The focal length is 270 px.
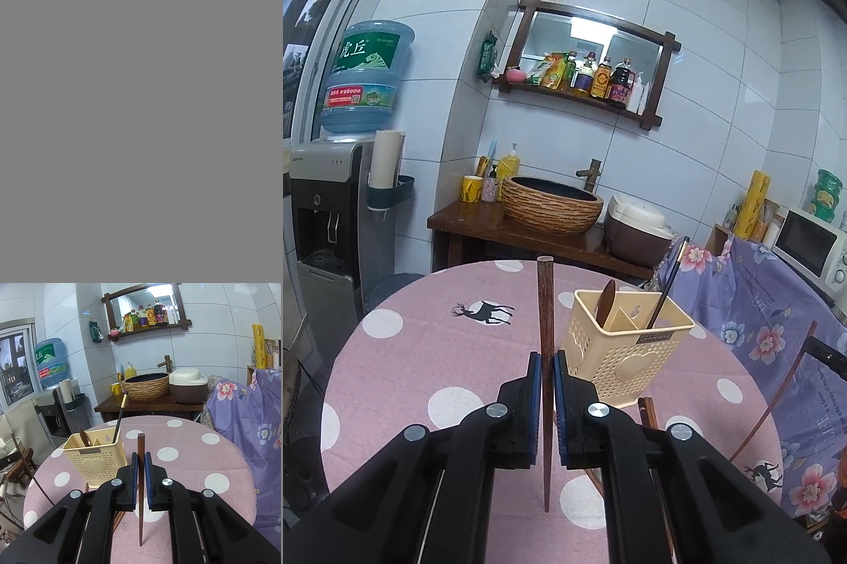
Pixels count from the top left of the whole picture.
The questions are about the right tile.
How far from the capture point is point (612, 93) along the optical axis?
89.2 cm

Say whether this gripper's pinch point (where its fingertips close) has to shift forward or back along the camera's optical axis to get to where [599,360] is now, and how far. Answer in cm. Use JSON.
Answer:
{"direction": "forward", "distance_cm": 12.0}

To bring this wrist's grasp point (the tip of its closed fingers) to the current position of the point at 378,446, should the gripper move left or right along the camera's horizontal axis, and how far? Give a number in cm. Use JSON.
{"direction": "left", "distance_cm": 18.5}

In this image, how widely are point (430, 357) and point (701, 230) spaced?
4.646 feet

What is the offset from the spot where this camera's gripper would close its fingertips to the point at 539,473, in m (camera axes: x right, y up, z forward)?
(-0.015, -0.166, 0.102)

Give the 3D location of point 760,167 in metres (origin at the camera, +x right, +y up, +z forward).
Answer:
(1.133, 0.660, 1.113)

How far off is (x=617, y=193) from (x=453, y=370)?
1123 mm

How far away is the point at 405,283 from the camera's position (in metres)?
0.844

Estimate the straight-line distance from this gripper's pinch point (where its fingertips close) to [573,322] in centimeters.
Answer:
14.9

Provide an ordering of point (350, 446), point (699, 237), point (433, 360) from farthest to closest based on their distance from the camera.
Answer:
point (699, 237)
point (433, 360)
point (350, 446)

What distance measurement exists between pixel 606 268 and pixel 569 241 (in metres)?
0.156

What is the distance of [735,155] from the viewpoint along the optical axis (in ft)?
3.601

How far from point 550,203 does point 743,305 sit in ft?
2.902

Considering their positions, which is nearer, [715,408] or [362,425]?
[362,425]

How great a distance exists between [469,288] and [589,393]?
45.3 cm

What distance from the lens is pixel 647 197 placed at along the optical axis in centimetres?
122.7

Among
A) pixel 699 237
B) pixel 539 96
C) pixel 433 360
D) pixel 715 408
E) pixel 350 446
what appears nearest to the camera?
pixel 350 446

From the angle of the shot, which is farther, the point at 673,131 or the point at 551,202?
the point at 673,131

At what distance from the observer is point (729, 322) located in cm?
97.5

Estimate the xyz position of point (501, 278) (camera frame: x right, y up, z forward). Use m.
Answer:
(-0.137, 0.009, 0.563)

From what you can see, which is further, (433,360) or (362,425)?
(433,360)

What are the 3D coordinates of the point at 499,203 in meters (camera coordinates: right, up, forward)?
(-0.283, 0.348, 1.103)

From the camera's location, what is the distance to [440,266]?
3.240 ft

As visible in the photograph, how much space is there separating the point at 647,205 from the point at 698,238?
0.620 metres

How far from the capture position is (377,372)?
266 mm

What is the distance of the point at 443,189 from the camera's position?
85.3 cm

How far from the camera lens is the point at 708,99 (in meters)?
0.962
